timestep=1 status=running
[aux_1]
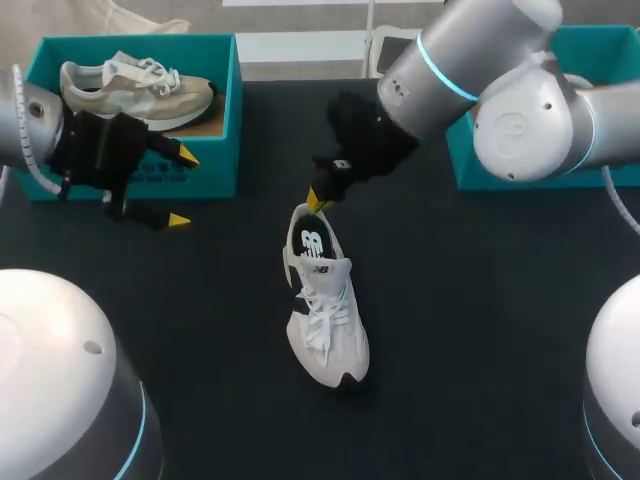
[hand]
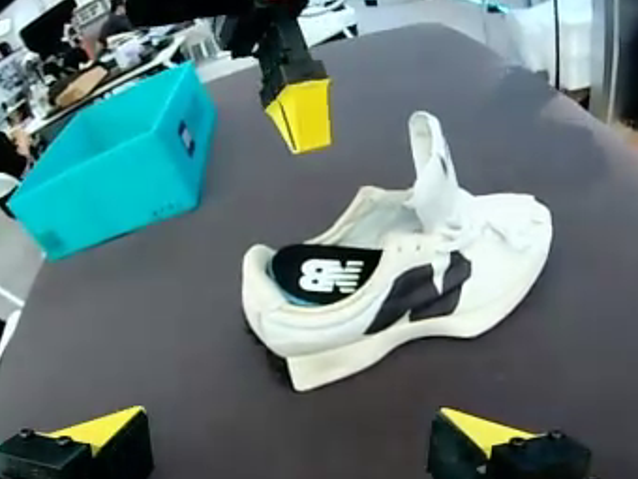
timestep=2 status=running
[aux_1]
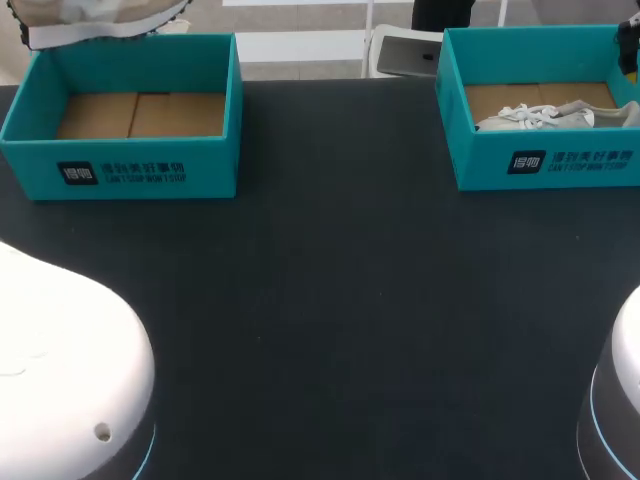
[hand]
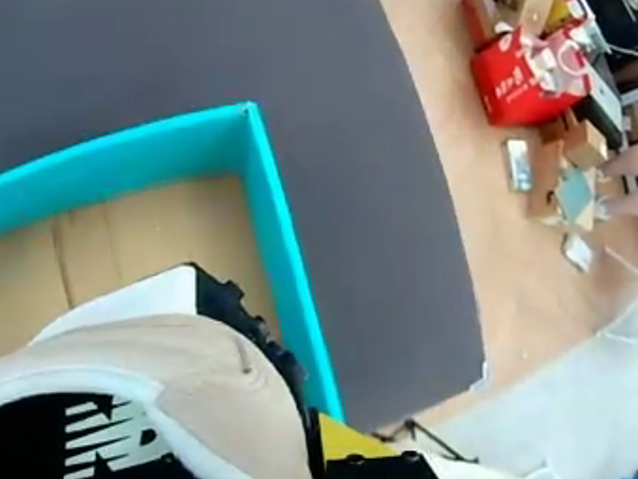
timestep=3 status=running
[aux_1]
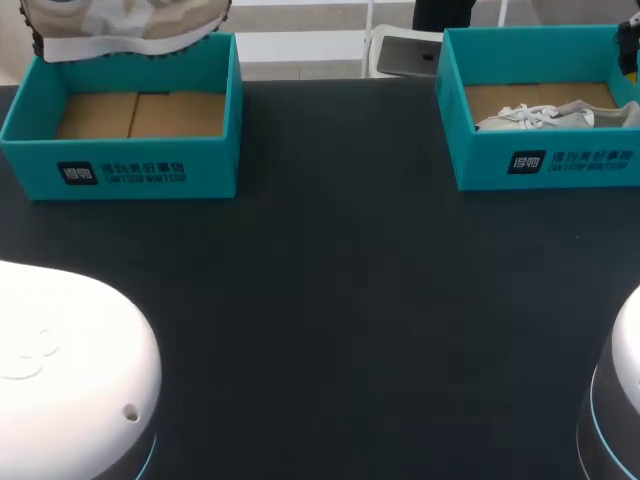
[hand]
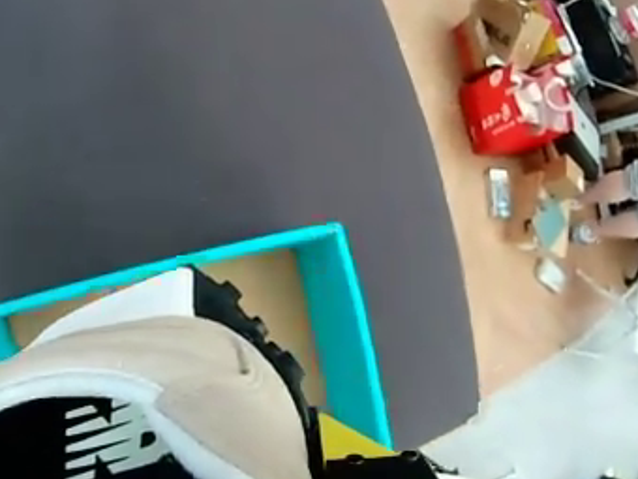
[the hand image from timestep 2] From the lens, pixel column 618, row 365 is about 158.9 centimeters away.
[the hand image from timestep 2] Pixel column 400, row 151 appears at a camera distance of 45.9 centimeters.
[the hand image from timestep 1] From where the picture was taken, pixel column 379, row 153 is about 55.0 centimeters away.
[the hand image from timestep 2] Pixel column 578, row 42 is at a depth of 133.0 centimeters.
